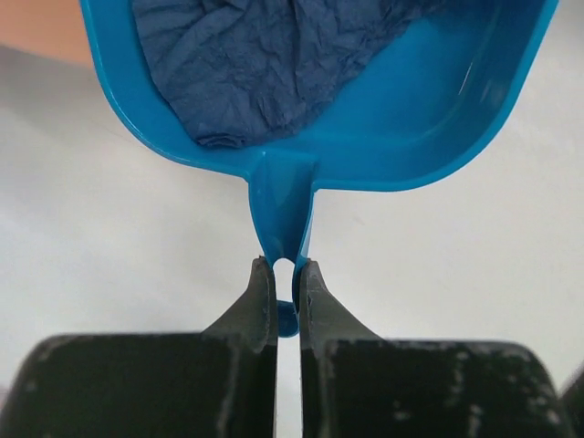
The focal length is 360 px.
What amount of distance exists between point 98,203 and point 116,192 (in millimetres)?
31

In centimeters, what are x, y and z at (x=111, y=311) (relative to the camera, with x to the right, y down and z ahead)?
(-22.9, 11.2, 44.1)

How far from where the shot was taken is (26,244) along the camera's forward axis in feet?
1.510

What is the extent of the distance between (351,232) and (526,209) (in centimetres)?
15.4

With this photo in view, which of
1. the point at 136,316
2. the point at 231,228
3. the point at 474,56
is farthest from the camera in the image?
the point at 136,316

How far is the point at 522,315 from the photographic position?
1.056ft

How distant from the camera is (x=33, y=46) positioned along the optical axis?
0.781 feet

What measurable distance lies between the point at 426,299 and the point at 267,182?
0.270m

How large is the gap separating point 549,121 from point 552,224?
3.43 inches

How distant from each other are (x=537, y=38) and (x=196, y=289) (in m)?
0.382

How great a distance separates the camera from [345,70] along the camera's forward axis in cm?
11.5

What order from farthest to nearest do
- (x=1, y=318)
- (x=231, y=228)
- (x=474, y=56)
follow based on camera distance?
1. (x=1, y=318)
2. (x=231, y=228)
3. (x=474, y=56)

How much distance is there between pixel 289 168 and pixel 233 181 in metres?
0.260

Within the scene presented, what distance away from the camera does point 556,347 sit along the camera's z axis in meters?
0.319

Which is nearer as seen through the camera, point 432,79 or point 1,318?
point 432,79

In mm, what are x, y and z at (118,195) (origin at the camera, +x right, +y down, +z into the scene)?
(-206, -31, 412)

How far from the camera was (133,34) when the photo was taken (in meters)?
0.115

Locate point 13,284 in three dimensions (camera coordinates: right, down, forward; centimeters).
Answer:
(-38.1, 8.4, 47.7)

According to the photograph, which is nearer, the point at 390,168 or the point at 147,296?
the point at 390,168

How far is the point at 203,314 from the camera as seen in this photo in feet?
1.338

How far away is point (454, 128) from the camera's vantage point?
0.362ft

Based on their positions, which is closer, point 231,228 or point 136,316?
point 231,228

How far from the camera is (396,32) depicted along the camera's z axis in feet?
0.355
